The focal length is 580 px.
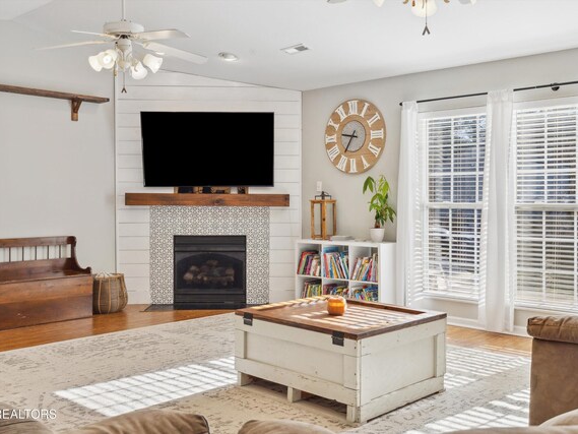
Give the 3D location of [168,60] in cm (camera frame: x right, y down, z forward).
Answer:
(-136, -176, 652)

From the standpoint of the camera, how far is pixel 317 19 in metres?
4.77

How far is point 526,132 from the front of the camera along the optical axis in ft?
18.1

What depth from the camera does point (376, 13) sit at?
14.8 feet

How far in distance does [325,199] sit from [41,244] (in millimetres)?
3228

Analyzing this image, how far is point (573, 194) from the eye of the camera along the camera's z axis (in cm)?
523

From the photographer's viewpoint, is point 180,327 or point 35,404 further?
point 180,327

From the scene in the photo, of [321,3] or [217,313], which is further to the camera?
[217,313]

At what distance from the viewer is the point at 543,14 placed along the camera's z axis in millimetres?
4326

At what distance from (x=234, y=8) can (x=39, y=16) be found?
2264 mm

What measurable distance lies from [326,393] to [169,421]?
214 centimetres

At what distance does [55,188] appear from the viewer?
20.9 ft

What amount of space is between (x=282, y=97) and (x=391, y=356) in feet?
15.1

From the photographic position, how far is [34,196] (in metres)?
6.19

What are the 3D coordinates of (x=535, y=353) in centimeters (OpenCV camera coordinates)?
(113, 62, 266)

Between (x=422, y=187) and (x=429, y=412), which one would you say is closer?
(x=429, y=412)

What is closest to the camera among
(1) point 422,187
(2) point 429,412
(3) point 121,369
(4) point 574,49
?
(2) point 429,412

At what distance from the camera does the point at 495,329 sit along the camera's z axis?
562 cm

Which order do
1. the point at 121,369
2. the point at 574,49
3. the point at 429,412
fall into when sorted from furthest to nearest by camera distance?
1. the point at 574,49
2. the point at 121,369
3. the point at 429,412

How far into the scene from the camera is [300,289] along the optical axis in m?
6.96

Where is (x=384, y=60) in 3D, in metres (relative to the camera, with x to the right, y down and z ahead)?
(0.96, -1.57, 5.83)

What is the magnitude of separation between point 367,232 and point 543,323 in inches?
165

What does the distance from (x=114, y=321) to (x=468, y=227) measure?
3781 millimetres
